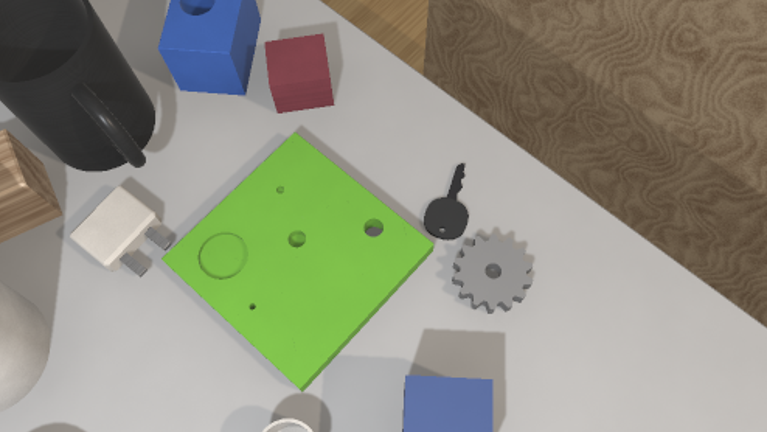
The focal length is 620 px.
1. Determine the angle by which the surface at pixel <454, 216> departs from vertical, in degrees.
About 90°
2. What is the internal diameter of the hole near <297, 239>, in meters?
About 0.011 metres
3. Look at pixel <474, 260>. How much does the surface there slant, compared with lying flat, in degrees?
About 0°
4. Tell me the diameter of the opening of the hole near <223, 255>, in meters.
About 0.031 metres
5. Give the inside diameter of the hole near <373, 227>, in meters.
About 0.012 metres
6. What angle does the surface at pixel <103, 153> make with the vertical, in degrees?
About 0°
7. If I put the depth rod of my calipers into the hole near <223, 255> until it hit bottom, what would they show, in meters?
About 0.004 metres
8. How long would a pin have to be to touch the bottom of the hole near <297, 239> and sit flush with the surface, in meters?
About 0.006 metres
